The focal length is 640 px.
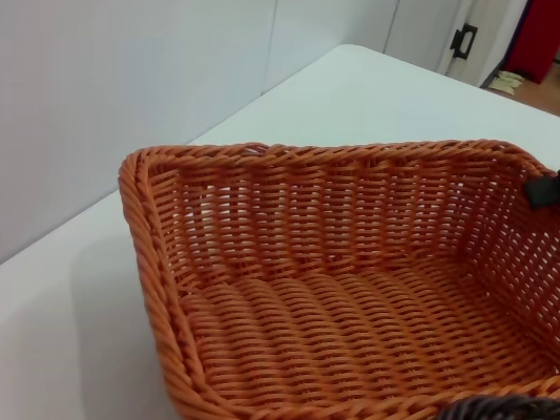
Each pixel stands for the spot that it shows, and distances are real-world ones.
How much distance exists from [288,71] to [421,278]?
34.6 centimetres

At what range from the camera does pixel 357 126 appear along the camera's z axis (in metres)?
0.675

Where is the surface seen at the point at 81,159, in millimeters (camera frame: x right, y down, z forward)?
(-137, -35, 448)

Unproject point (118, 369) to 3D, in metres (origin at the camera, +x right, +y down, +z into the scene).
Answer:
(-0.093, 0.092, 0.371)

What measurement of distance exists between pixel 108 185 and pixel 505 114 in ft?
1.594

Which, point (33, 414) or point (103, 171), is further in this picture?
point (103, 171)

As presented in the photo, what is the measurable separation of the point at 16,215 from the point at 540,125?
1.930 feet

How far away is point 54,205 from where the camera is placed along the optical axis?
44.3cm

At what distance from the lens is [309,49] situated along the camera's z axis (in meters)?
0.752

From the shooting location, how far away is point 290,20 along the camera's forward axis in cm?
67.0

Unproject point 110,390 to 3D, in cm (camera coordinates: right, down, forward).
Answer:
(-9.4, 10.1, 35.9)

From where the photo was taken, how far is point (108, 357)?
377 mm

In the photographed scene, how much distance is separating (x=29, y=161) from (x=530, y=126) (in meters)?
0.563

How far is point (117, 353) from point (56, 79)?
169 mm

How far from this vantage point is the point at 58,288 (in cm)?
41.5

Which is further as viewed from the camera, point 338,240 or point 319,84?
point 319,84

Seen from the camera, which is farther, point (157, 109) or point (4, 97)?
point (157, 109)

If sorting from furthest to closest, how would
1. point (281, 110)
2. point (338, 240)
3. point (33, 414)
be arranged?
point (281, 110) > point (338, 240) > point (33, 414)

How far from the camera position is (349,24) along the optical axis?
83.6cm

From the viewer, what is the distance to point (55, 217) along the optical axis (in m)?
0.449

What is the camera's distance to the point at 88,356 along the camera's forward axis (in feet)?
1.234

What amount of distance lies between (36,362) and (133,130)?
19.6 cm

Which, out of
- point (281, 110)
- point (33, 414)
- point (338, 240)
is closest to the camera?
point (33, 414)
